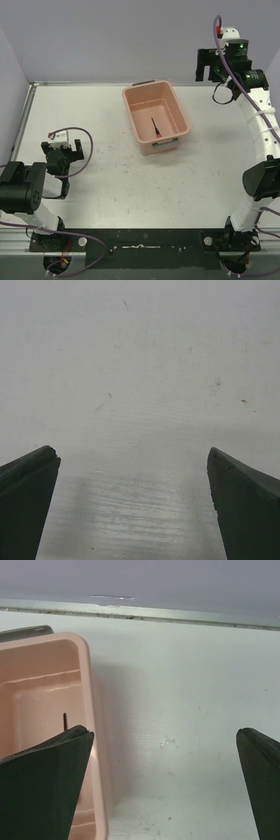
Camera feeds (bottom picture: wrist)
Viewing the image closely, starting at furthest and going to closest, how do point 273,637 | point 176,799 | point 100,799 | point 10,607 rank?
point 10,607, point 273,637, point 176,799, point 100,799

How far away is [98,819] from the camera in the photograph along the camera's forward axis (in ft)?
1.01

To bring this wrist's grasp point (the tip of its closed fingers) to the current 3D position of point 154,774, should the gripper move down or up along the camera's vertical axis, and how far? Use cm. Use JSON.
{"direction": "down", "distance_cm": 11.4}

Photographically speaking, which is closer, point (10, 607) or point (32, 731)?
point (32, 731)

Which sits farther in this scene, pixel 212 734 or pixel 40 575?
pixel 40 575

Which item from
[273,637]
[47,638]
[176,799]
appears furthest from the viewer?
[273,637]

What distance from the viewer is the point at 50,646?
37.6 cm

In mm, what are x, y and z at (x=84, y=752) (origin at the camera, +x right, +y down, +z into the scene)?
(-30, 29, 144)

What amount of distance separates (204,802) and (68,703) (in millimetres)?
304

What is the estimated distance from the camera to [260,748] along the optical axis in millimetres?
109

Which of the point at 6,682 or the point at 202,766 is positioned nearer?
the point at 202,766

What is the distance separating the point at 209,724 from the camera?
0.45 metres

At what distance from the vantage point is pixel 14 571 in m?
0.47

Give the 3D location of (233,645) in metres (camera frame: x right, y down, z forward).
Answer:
(0.182, -0.106, 0.473)

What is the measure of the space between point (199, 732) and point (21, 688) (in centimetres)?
33.9

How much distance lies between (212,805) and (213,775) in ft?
0.16

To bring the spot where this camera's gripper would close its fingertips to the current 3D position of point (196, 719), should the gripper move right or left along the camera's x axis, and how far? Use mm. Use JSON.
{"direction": "right", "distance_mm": 89}

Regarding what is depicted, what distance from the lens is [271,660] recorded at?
1.497 ft

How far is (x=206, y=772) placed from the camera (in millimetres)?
433

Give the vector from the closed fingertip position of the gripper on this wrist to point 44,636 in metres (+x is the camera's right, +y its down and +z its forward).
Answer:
(-0.145, -0.107, 0.218)

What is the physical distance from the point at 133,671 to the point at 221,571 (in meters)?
0.23

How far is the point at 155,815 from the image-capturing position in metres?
0.43

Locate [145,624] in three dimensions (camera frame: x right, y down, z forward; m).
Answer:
(0.012, -0.151, 0.508)

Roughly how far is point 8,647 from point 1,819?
345 millimetres

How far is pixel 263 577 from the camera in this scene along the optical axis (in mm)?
380

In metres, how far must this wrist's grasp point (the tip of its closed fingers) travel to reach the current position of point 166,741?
0.31

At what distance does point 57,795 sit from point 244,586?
431 millimetres
